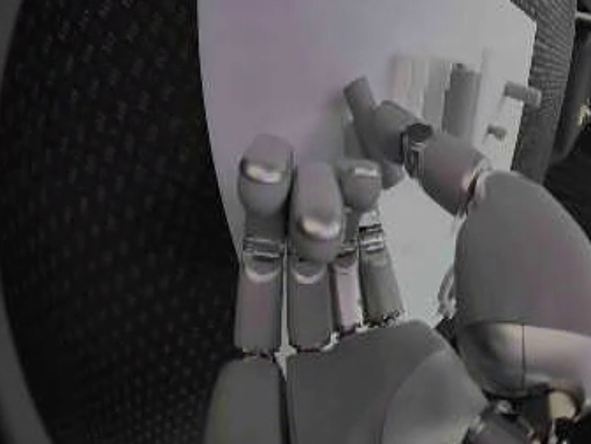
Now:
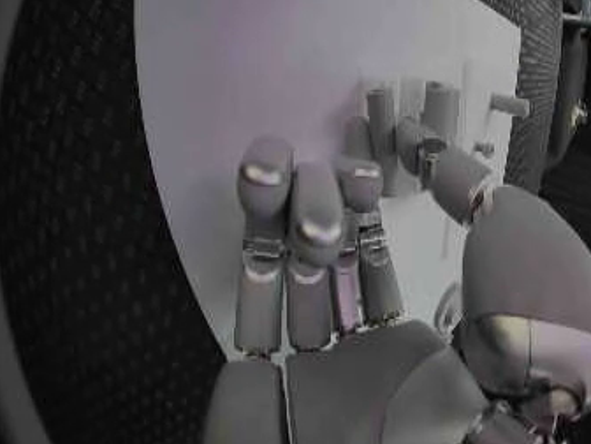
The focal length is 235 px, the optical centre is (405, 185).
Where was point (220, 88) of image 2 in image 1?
[272, 47]
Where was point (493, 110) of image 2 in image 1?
[506, 96]
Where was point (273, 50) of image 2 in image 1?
[322, 18]
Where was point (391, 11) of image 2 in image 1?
out of view
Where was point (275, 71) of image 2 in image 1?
[322, 37]
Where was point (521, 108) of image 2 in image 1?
[532, 97]
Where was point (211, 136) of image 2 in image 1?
[261, 90]
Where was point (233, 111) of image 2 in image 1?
[282, 69]
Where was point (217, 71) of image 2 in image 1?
[270, 30]
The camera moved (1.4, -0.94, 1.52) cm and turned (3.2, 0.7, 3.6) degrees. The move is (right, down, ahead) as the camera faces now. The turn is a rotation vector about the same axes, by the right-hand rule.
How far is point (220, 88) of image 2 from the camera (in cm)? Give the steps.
Match in image 1: (272, 47)
Lens distortion: too large to triangulate
Estimated depth ≈ 8.2 cm
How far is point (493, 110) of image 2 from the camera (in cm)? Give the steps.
Match in image 1: (506, 96)
Lens distortion: too large to triangulate
Estimated depth ≈ 26.0 cm
